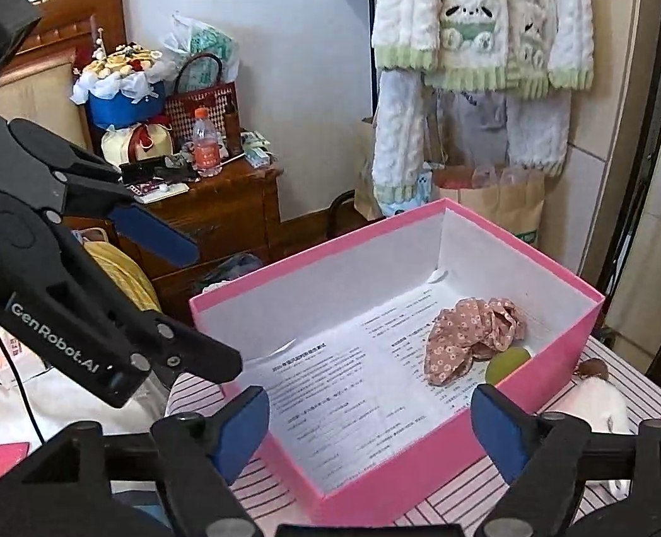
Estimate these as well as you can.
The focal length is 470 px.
(1) Straight-line distance, the surface at (x=145, y=151) to the surface at (x=537, y=304)?
Solution: 99.2 centimeters
(2) am i right that the surface at (x=526, y=146) is further from camera than the surface at (x=14, y=486)
Return a boolean.
Solution: true
(3) Could you estimate how far the surface at (x=101, y=452) is from the camera?
Solution: 8.3 centimeters
(4) How far away does the surface at (x=622, y=217) sit from the point where this was shot?
Solution: 79.2 centimeters
